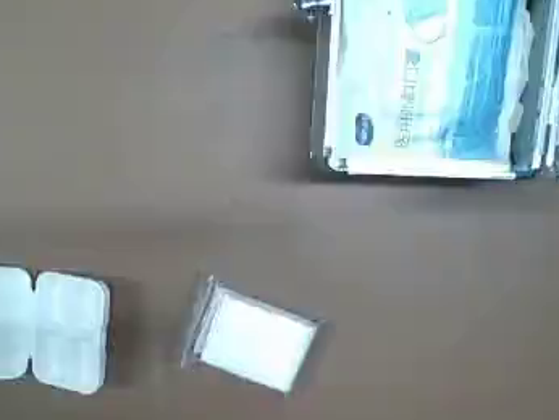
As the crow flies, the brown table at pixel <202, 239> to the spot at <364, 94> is 201 millimeters.
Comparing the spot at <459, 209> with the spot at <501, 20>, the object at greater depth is the spot at <459, 209>.
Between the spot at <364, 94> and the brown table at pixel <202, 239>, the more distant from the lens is the brown table at pixel <202, 239>.
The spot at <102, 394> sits 589 millimeters from the camera.
